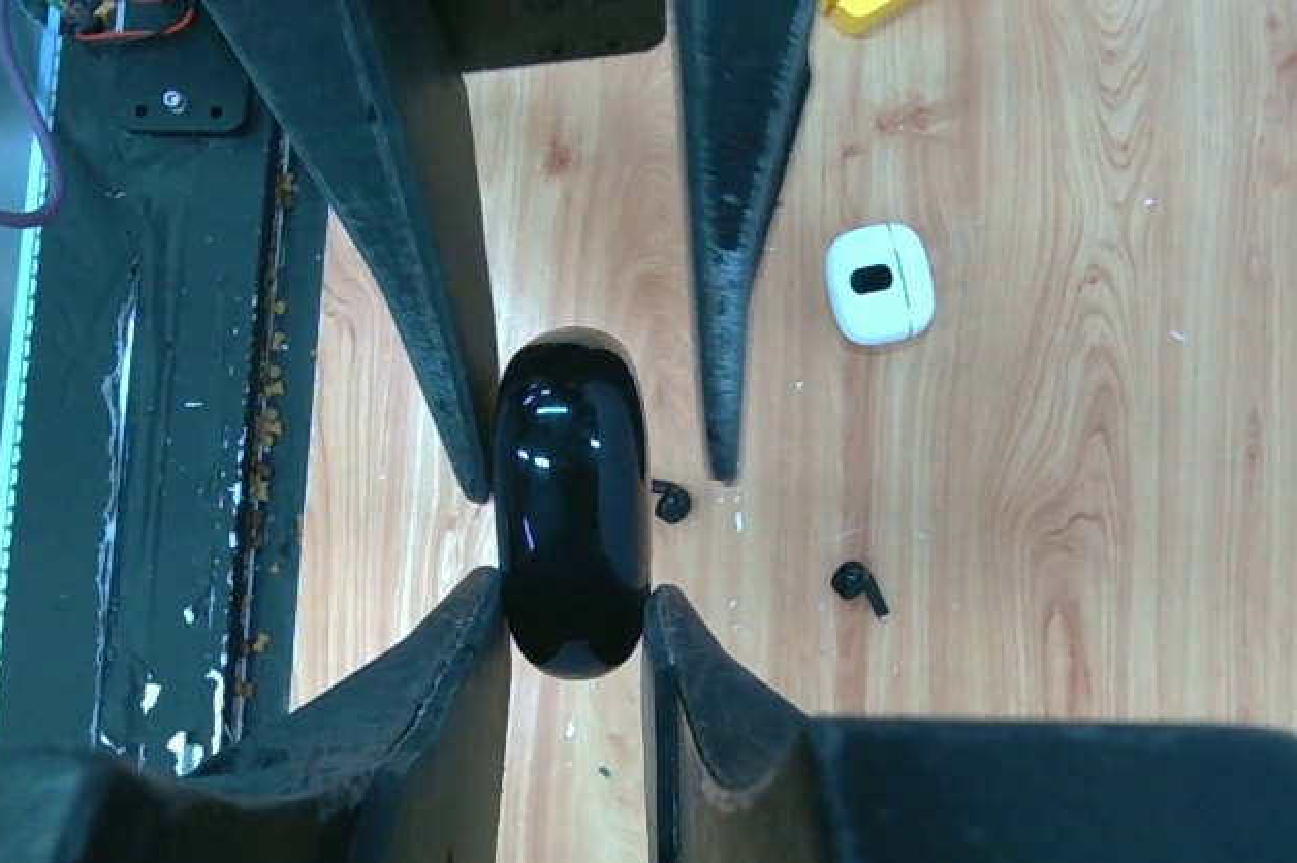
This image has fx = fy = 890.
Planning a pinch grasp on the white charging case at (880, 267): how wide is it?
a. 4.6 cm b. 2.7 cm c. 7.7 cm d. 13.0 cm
a

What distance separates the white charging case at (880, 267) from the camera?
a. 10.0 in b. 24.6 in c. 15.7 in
c

